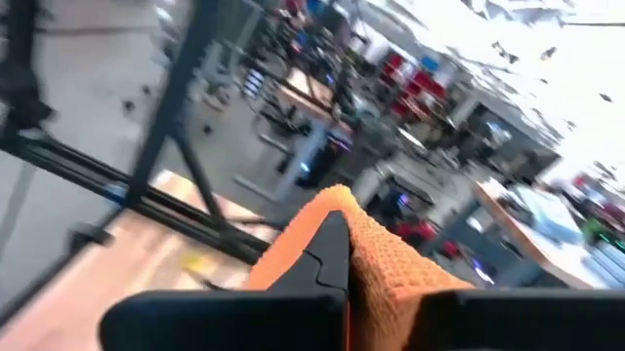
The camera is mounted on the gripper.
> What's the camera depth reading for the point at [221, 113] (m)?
3.17
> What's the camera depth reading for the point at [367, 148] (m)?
0.52
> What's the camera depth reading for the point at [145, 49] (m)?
3.29
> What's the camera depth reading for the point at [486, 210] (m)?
1.77
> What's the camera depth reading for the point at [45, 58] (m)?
2.26
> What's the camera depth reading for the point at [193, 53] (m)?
0.51
